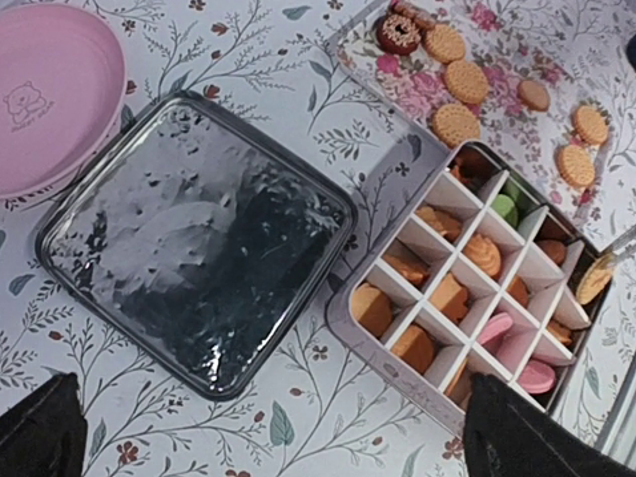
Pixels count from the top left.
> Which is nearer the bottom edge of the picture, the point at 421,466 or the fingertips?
the point at 421,466
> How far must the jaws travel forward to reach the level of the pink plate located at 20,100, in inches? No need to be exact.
11 inches
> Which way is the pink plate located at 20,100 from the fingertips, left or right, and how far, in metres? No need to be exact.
0.22 metres to the left
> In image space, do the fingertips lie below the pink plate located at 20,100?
yes
